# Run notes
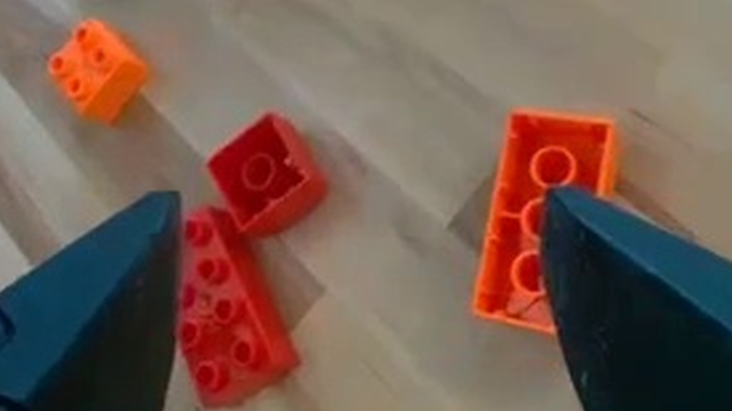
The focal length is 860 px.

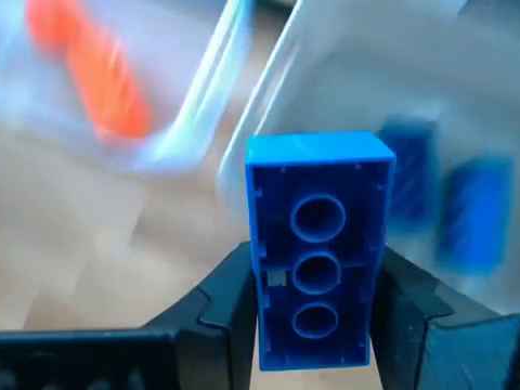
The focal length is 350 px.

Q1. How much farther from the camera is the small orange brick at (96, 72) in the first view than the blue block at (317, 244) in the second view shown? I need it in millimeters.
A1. 280

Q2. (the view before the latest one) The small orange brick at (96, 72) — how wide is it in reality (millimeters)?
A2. 38

